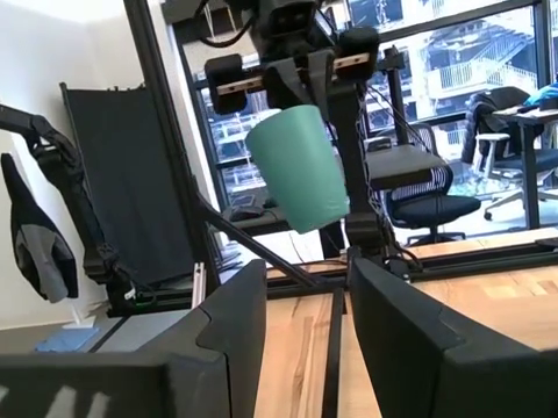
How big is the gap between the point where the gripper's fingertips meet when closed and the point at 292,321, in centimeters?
64.8

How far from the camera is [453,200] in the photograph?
2.734m

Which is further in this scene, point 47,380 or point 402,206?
point 402,206

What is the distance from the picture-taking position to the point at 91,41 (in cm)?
350.9

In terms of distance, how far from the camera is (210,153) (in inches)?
161.77

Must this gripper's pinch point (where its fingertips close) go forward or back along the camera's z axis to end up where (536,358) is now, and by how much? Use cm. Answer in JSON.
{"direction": "back", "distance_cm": 6.8}

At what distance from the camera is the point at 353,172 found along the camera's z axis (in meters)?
0.708

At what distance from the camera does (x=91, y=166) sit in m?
3.210

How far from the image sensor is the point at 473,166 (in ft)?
11.073

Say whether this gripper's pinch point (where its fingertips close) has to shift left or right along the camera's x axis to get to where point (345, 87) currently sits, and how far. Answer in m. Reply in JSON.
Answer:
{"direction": "right", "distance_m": 0.062}

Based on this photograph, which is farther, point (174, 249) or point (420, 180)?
point (174, 249)

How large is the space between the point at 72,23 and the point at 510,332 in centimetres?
410.0

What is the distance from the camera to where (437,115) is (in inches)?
138.48

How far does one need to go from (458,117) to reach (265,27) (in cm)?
360.7

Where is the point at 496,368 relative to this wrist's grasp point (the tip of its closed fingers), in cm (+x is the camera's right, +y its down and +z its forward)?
(1.7, 0.1, -6.2)

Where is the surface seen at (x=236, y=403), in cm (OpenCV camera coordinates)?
(-0.7, 3.3, 6.4)

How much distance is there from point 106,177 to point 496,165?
338.0cm

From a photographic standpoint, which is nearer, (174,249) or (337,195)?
(337,195)

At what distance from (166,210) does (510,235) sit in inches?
119.02

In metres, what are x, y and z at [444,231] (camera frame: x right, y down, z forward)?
(1.291, 0.177, 2.932)

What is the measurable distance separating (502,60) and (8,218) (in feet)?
14.225

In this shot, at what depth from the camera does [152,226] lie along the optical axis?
3.376m

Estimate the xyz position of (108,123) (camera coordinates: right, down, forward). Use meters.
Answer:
(-1.515, -0.760, 3.344)

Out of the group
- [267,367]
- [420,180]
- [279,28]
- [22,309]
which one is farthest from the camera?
[22,309]

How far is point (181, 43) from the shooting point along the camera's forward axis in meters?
3.666

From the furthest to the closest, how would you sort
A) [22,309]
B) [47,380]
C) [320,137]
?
1. [22,309]
2. [320,137]
3. [47,380]

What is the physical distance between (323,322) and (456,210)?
2289 millimetres
